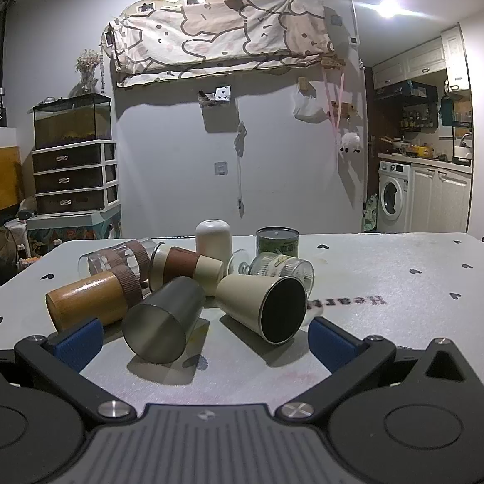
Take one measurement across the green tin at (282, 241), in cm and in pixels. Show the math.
Physical span ≈ 7.0 cm
Edges: (256, 240), (298, 242)
Span in the image = √((298 - 256)² + (242 - 240)²) = 42 px
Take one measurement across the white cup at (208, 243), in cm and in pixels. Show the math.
Physical span ≈ 6.0 cm
Edges: (195, 243), (232, 243)
Span in the image = 232 - 195 = 37 px
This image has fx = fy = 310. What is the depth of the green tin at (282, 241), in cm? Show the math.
Depth = focal length · physical span / span in the image = 310 · 7.0 / 42 = 51.7 cm
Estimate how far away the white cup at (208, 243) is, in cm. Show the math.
Depth = focal length · physical span / span in the image = 310 · 6.0 / 37 = 50.3 cm
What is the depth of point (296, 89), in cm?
117.5
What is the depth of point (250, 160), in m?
1.30
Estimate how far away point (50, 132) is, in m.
1.15
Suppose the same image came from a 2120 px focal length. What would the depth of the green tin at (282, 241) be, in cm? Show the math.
Depth = focal length · physical span / span in the image = 2120 · 7.0 / 42 = 353.3 cm
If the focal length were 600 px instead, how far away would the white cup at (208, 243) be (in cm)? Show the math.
Depth = focal length · physical span / span in the image = 600 · 6.0 / 37 = 97.3 cm
